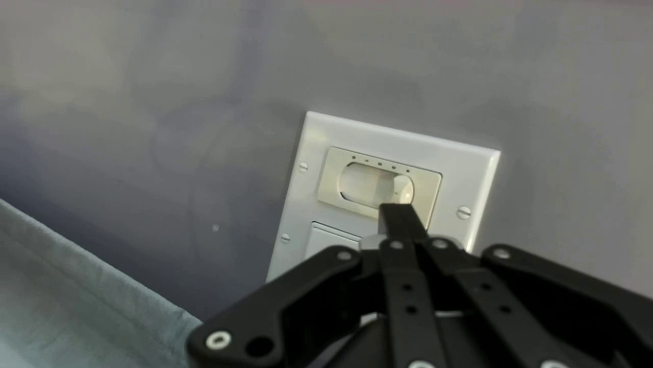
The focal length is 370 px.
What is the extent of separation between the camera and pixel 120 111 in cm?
29.0

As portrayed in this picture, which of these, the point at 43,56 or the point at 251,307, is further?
the point at 43,56

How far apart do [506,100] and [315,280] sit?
0.466ft

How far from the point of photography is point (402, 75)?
0.209 metres

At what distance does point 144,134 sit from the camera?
0.280 metres

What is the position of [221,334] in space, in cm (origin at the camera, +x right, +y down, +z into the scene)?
(-2.5, 3.4, 8.6)

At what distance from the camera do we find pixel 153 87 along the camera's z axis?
278mm

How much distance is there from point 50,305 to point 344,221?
217 millimetres

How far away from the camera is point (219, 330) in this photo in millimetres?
88

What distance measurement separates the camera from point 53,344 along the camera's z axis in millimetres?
243

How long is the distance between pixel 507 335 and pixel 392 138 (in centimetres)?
14.0

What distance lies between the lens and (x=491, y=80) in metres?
0.191

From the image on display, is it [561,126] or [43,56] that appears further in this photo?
[43,56]

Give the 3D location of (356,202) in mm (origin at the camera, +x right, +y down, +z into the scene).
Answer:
(16, 9, 211)

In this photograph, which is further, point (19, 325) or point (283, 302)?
point (19, 325)

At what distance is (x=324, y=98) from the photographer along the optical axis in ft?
0.743

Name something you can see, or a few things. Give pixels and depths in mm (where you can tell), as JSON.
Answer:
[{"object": "flat rocker panel", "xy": [331, 238]}, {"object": "pale double plate", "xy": [385, 137], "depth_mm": 207}, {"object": "slider knob", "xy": [403, 188], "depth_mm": 195}]

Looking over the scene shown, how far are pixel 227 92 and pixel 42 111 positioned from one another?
19.2 cm
